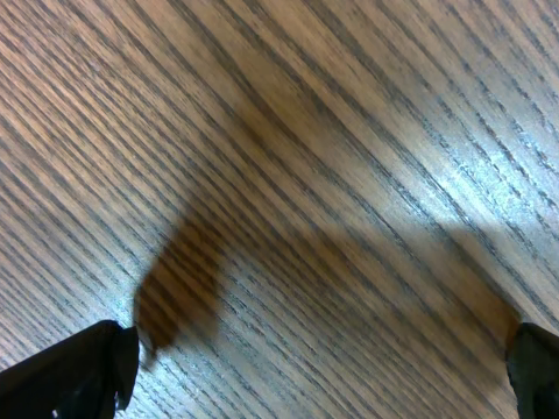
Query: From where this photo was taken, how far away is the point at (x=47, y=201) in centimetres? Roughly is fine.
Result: Approximately 10 cm.
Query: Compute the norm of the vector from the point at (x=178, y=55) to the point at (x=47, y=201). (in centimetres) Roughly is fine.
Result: Approximately 5 cm.
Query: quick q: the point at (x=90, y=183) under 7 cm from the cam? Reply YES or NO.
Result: NO.
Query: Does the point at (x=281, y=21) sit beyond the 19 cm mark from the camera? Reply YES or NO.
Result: NO.
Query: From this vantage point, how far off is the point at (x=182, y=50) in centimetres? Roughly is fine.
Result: Approximately 9 cm.
